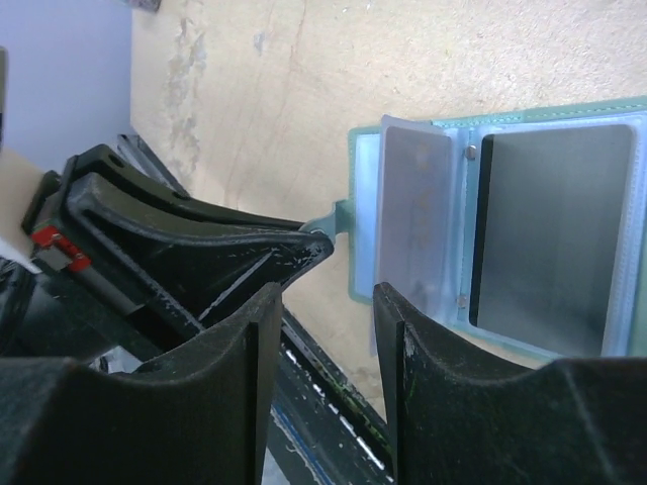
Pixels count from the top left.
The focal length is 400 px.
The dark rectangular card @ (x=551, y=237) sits 0.153 m from the camera.
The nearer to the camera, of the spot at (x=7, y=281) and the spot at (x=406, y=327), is the spot at (x=406, y=327).
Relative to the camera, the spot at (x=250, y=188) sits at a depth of 0.343 m.
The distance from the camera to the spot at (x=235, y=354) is 0.081 m.
